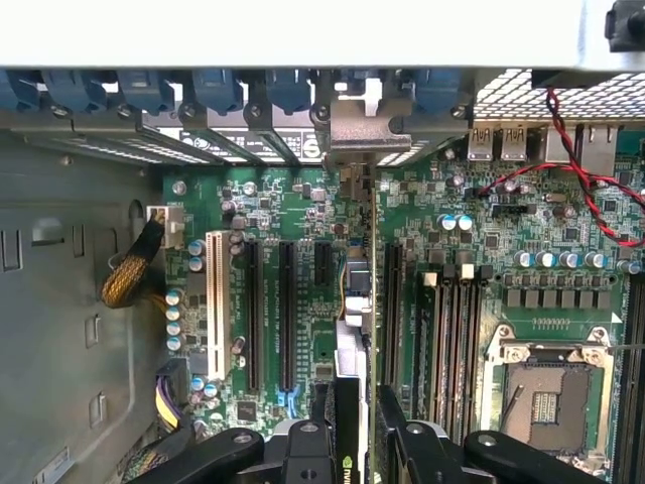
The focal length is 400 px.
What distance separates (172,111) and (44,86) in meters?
0.037

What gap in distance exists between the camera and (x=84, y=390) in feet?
0.575

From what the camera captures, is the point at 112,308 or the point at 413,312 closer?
the point at 112,308

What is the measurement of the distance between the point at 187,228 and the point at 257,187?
0.048 m

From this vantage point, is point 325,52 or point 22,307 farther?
point 22,307

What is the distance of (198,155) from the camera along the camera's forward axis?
18.9 centimetres

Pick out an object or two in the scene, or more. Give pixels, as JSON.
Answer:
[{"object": "gpu", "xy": [350, 353]}]

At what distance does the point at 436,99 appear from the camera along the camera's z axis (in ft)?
0.358

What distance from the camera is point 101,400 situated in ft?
0.612

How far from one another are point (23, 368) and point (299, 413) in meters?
0.150

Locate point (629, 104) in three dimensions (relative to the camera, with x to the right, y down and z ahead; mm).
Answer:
(125, -58, 160)

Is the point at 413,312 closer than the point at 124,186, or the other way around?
the point at 124,186

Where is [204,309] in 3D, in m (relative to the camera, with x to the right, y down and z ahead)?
(-0.071, 0.038, 0.238)

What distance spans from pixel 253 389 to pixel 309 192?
12.2 centimetres

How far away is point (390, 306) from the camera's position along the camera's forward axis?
231 mm

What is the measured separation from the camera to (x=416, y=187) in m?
0.228

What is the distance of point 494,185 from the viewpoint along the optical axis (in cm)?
20.0

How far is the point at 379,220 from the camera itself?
0.231m
